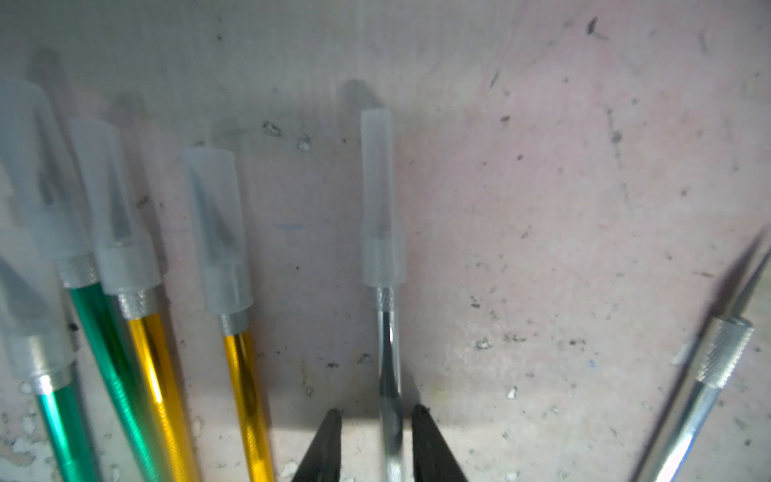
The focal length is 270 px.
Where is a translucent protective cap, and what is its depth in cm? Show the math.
Position in the image: (213, 181)
Opposite edges: (194, 233), (243, 226)
Size in the image = sqrt((243 - 194)^2 + (233 - 226)^2) = 49 px
True size: about 1.4 cm
Distance = focal length * true size / size in the image = 270 * 1.4 / 49 = 7.7 cm
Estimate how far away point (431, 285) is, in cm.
8.2
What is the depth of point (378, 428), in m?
0.094
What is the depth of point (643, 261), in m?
0.081
